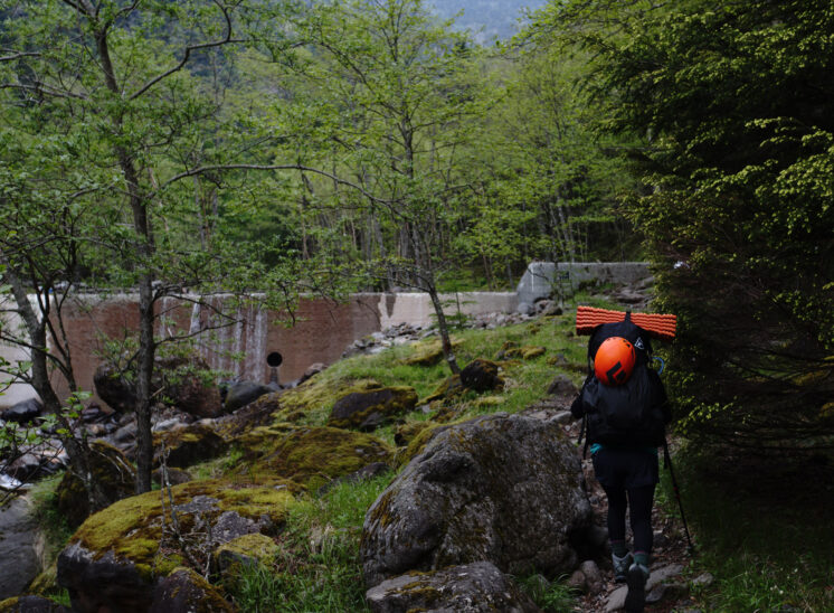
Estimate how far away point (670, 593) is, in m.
3.367
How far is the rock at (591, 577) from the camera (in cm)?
379.3
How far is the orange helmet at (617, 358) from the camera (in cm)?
328.7
